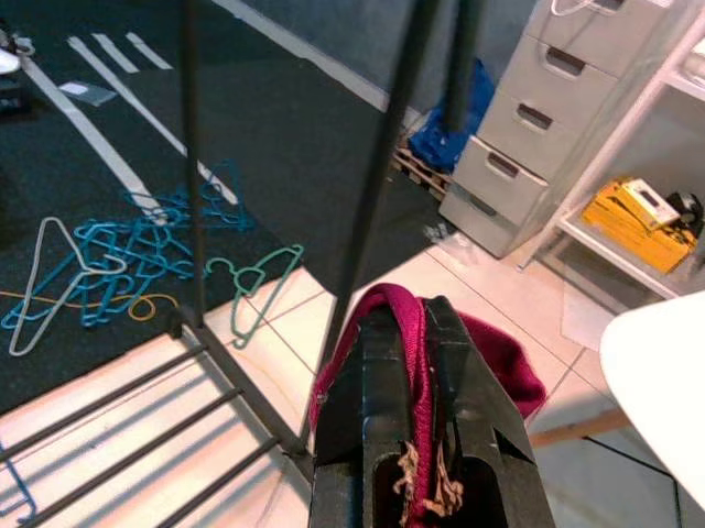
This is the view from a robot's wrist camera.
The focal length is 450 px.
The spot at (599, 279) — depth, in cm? about 149.1 centimeters
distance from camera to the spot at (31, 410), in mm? about 754 millimeters
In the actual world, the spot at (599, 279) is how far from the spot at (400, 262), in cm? about 73.1 centimeters
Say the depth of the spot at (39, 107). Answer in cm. about 131.6 centimeters
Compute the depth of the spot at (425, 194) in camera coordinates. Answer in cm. about 155.4 centimeters
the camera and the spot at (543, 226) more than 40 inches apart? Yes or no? yes
